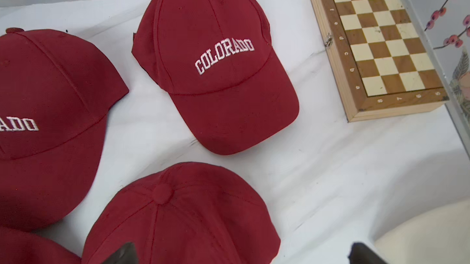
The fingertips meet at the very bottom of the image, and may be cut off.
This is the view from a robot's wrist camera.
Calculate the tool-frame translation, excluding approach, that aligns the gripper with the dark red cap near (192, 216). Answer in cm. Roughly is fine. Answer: Left: 4 cm, then down: 5 cm.
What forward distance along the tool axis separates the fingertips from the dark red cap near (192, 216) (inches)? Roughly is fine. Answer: About 3 in.
